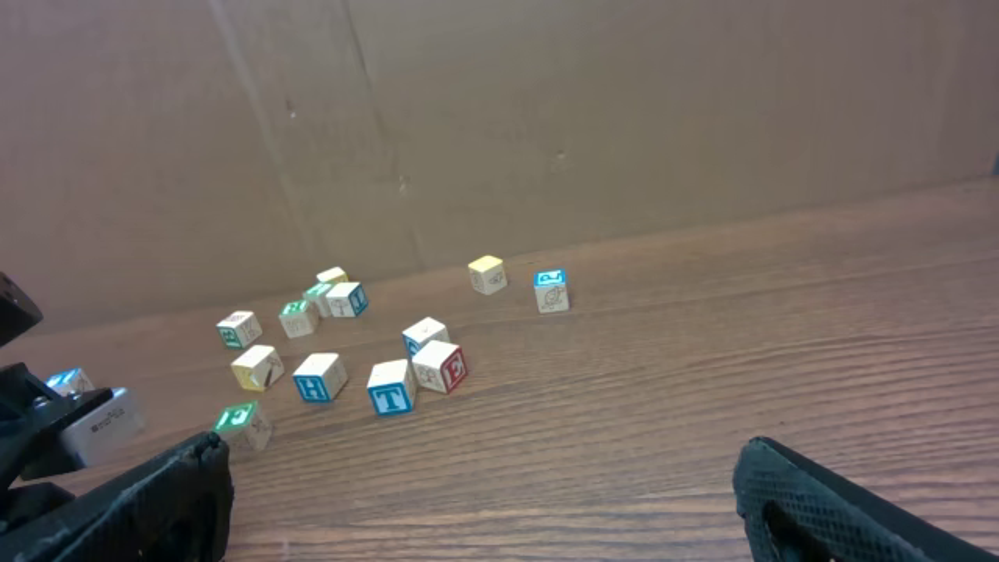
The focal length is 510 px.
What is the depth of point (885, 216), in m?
0.53
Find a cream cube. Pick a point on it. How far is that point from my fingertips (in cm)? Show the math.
Where the fingertips would meet: pixel (493, 465), depth ≈ 9.5 cm
Cream cube: pixel (258, 367), depth ≈ 46.9 cm
Ahead = object depth - fingertip depth = 46.9 - 9.5 = 37.4 cm
Right of the fingertips ≈ -22.0 cm
Down from the fingertips ≈ 4.7 cm
Distance = sqrt(ahead^2 + right^2 + down^2) = sqrt(37.4^2 + (-22.0)^2 + 4.7^2) = 43.6 cm
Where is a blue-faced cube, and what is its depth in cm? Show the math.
Position in the image: (320, 373)
Edges: (294, 377), (347, 377)
Size in pixels = 347 - 294 = 53 px
Actual size ≈ 4.4 cm
Depth = focal length * actual size / size in pixels = 510 * 4.4 / 53 = 42.3 cm
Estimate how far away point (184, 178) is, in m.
0.63
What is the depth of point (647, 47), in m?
0.52
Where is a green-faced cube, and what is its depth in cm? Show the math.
Position in the image: (238, 328)
Edges: (222, 338), (257, 321)
Size in pixels = sqrt((257 - 222)^2 + (338 - 321)^2) = 39 px
Actual size ≈ 4.1 cm
Depth = focal length * actual size / size in pixels = 510 * 4.1 / 39 = 53.6 cm
